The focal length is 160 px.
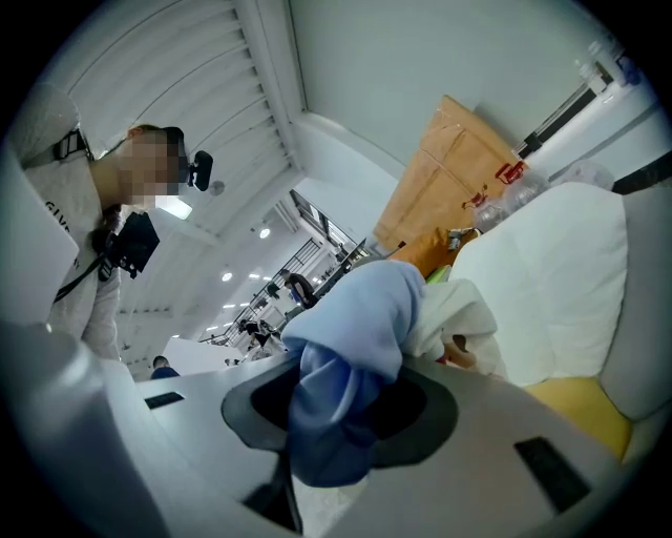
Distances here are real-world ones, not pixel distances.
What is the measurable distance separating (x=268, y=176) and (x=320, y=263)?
318.2 cm

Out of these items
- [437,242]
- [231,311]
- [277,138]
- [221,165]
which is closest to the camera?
[437,242]

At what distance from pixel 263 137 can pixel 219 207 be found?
4.209ft

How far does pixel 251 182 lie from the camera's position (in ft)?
7.411

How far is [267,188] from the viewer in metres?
2.586

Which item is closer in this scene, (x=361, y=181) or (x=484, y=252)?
(x=484, y=252)

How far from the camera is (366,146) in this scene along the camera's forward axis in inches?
57.49

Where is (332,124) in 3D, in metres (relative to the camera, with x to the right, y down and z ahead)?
(-0.069, -1.802, 1.522)

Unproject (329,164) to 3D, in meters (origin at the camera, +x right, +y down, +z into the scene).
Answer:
(-0.126, -1.529, 2.006)

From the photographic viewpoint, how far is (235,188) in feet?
6.888

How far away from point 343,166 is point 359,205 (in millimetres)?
670

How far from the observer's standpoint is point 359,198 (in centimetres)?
218.7

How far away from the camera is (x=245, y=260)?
14.974 feet

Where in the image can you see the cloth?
(352, 336)

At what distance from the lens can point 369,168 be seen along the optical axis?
155.2 cm

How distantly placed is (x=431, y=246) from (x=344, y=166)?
181.7cm

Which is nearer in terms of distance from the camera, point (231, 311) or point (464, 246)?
point (464, 246)

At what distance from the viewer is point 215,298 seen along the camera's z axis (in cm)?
418.2
